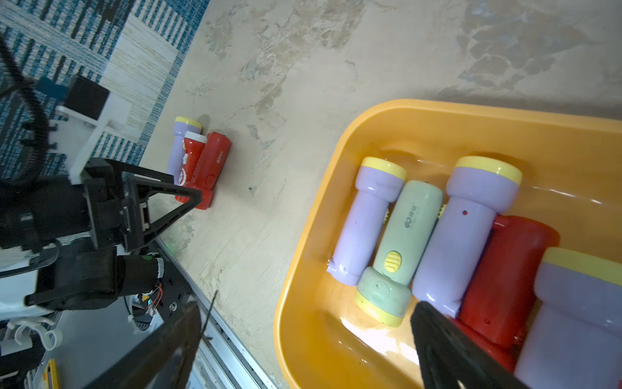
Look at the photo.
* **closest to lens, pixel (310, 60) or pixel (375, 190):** pixel (375, 190)
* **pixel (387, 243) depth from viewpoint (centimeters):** 20.1
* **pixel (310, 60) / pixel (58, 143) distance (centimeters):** 31.1
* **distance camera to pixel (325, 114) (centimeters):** 30.8
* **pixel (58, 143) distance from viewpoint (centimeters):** 20.2
